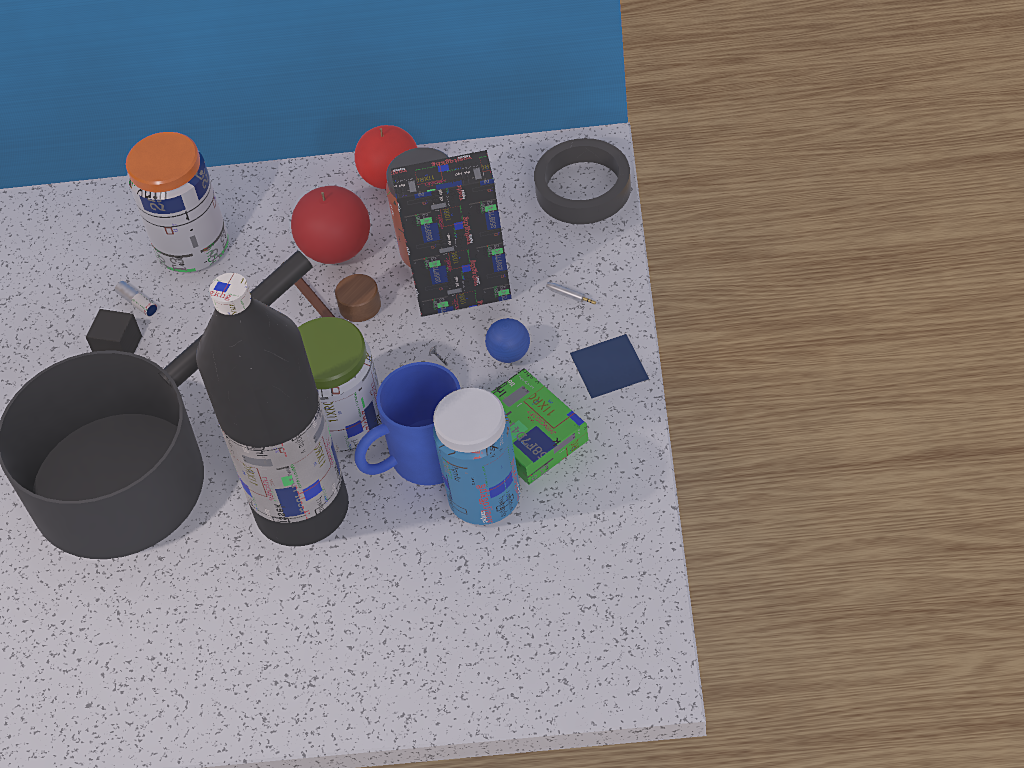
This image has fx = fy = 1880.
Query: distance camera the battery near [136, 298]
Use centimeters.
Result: approx. 188 centimetres
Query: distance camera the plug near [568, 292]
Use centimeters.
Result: approx. 184 centimetres
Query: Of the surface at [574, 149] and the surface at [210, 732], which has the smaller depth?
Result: the surface at [210, 732]
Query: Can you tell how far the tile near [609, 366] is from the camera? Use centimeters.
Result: approx. 178 centimetres
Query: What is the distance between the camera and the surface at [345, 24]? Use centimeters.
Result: approx. 223 centimetres
